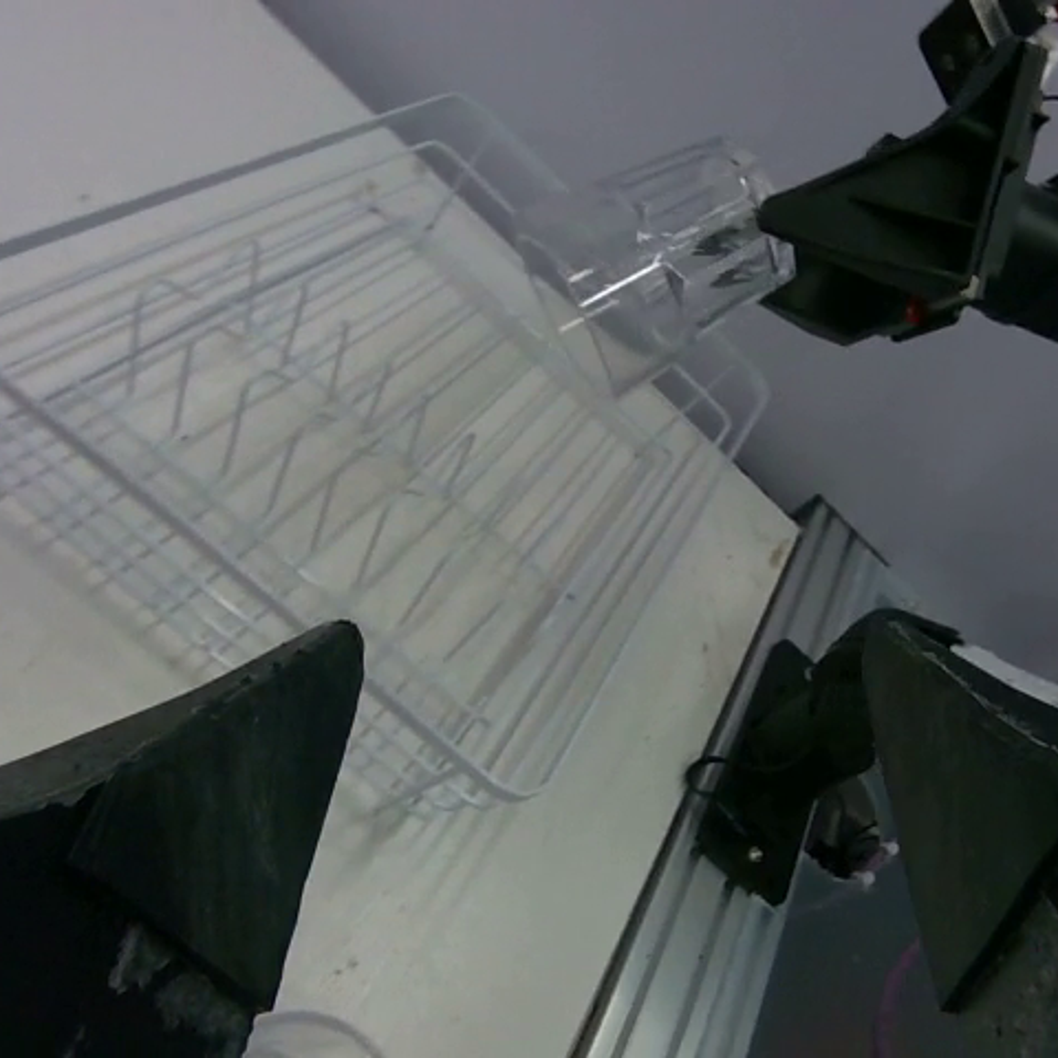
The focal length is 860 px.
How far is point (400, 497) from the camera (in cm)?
52.8
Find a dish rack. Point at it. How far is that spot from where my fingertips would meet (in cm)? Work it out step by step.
Where the fingertips would meet: pixel (603, 678), depth: about 14.8 cm
Dish rack: pixel (272, 391), depth: about 51.0 cm
Forward = object depth - fingertip depth = 51.0 - 14.8 = 36.2 cm
Right of the fingertips: about -21.8 cm
Down from the fingertips: about -11.1 cm
Distance = sqrt(forward^2 + right^2 + down^2) = sqrt(36.2^2 + (-21.8)^2 + (-11.1)^2) = 43.7 cm
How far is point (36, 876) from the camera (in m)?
0.072
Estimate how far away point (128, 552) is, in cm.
41.1
